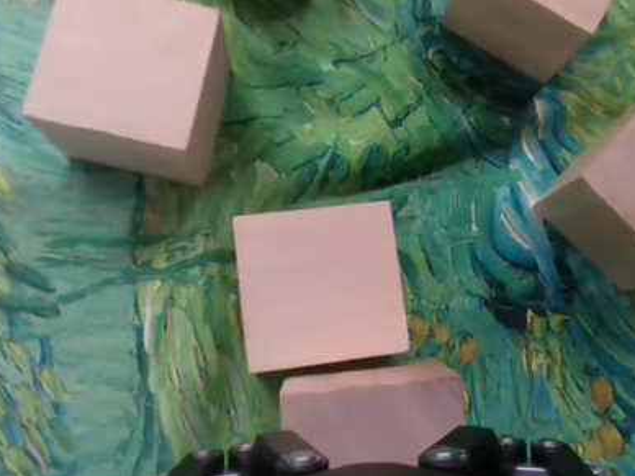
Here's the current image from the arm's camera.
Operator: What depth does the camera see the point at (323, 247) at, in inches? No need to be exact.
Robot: 11in
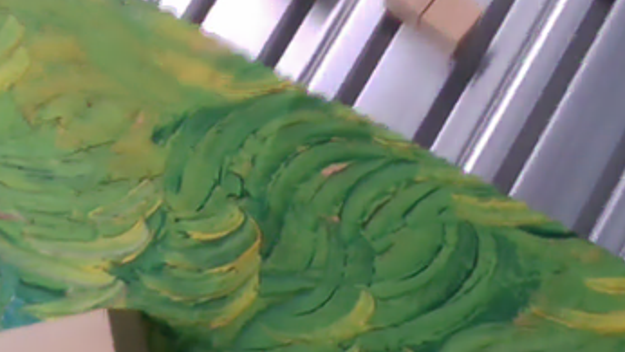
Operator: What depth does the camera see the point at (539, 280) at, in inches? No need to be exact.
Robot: 14in
